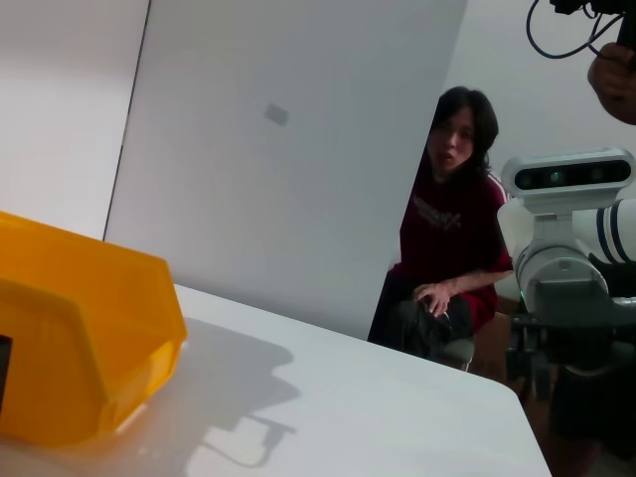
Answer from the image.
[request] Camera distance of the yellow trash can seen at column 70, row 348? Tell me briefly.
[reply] 39.4 centimetres.
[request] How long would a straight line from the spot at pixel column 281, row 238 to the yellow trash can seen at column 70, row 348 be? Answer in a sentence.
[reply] The distance is about 45.5 centimetres.
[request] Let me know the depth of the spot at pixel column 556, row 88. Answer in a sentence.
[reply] The camera is 243.1 centimetres from the spot at pixel column 556, row 88.
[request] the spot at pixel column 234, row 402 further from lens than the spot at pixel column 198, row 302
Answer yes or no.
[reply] No.
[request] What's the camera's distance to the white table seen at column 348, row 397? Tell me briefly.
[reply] 62.5 centimetres, roughly.
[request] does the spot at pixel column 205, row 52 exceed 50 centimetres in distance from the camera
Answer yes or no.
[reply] Yes.
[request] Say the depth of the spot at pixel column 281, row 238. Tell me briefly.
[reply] 82.8 centimetres, roughly.
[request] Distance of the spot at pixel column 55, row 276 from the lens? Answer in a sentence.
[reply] It's 52.6 centimetres away.
